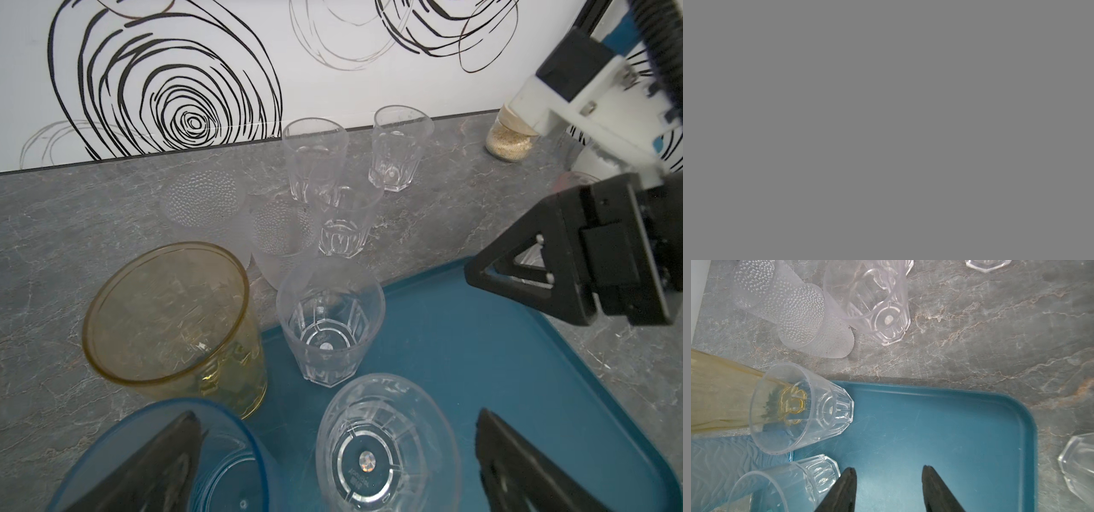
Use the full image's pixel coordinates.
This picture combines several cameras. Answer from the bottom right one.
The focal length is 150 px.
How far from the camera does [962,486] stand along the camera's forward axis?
0.172m

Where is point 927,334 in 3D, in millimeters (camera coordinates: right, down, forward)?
(47, -65, 209)

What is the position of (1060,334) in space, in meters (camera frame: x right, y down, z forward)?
(0.178, -0.051, 0.168)

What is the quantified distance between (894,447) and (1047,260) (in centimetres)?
27.1

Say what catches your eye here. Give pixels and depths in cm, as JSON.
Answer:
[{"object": "marbled grey table", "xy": [982, 322], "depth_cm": 19.1}]

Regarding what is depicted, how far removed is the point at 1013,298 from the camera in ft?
0.606

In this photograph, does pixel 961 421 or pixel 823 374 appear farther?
pixel 823 374

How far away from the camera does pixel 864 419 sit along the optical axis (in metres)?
0.215

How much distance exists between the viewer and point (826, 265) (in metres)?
0.278

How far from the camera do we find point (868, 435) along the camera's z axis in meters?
0.210

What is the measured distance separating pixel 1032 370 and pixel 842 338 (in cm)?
22.6

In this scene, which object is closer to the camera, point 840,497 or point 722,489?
point 840,497

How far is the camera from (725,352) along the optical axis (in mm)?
339

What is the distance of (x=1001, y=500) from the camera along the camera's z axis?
16.1 centimetres

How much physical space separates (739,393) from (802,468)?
0.102 metres

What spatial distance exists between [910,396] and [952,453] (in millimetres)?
79

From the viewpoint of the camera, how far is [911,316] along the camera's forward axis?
0.218 metres

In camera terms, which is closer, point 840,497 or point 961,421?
point 840,497
